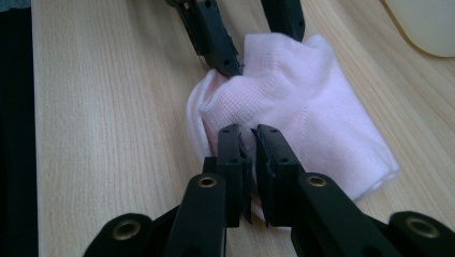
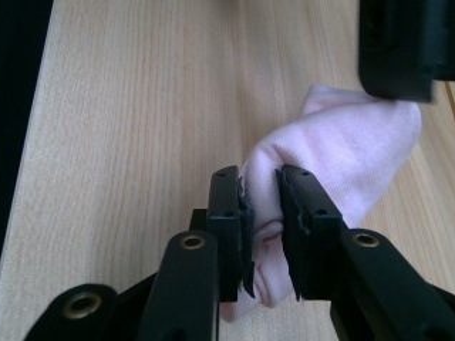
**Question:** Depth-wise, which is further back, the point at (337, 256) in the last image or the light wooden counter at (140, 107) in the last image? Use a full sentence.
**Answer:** Comparing the point at (337, 256) in the last image with the light wooden counter at (140, 107) in the last image, the object at greater depth is the light wooden counter at (140, 107) in the last image.

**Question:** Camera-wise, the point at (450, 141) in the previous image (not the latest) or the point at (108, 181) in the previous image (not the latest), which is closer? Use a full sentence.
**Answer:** Of the point at (450, 141) in the previous image (not the latest) and the point at (108, 181) in the previous image (not the latest), the one in front from the camera's view is the point at (108, 181) in the previous image (not the latest).

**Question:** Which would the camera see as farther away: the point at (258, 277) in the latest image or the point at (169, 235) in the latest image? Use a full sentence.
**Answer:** Ranking the point at (258, 277) in the latest image and the point at (169, 235) in the latest image by depth, the farther comes out as the point at (169, 235) in the latest image.

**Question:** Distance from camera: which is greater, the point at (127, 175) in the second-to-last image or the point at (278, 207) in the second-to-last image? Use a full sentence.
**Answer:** Checking the point at (127, 175) in the second-to-last image against the point at (278, 207) in the second-to-last image, the farther from the camera turns out to be the point at (127, 175) in the second-to-last image.

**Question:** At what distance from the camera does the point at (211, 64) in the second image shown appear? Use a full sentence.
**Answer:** The distance between the lens and the point at (211, 64) in the second image shown is 0.152 meters.

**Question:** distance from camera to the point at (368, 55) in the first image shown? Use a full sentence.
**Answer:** The image puts the point at (368, 55) in the first image shown at a depth of 0.163 meters.

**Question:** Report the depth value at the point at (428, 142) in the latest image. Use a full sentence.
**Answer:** From the look of it, the point at (428, 142) in the latest image is 0.190 meters from the camera.

